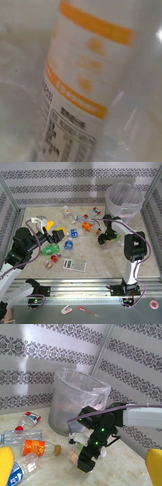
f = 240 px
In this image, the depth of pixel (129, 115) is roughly 13.1 cm.
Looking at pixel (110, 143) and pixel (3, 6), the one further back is pixel (110, 143).
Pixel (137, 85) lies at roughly 12.2 cm from the camera.
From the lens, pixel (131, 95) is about 12.5 cm away.
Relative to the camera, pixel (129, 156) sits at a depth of 14.9 cm.
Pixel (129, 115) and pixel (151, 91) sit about 1.8 cm from each other.
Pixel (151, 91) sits 12.4 cm from the camera.
